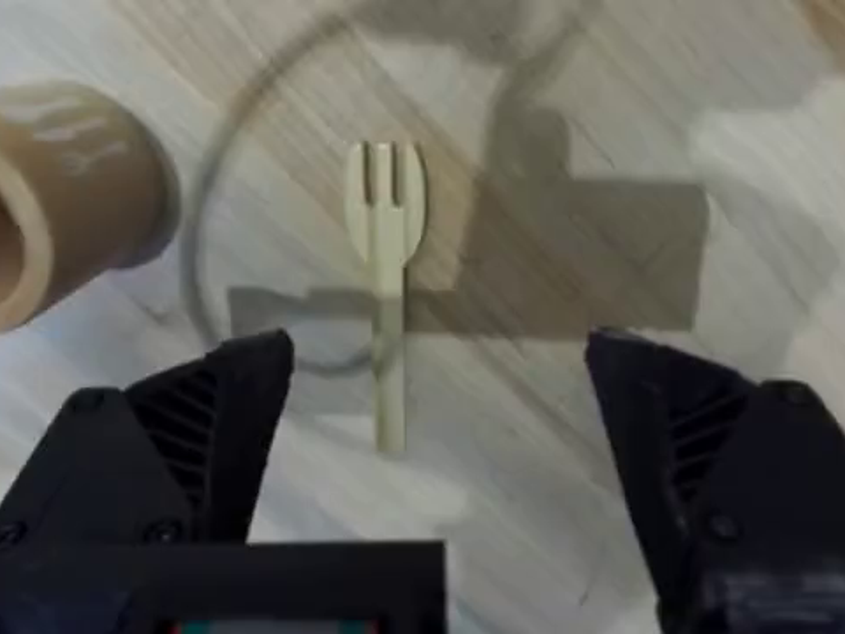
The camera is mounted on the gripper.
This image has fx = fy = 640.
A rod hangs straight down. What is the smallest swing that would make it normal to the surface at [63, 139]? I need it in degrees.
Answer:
90
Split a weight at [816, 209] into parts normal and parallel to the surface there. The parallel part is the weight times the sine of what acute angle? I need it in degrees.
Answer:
0
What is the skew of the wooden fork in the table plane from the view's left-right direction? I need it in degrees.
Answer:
89
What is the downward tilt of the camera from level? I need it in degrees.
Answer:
63
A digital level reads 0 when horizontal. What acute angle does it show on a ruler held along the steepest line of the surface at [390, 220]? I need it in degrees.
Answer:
6
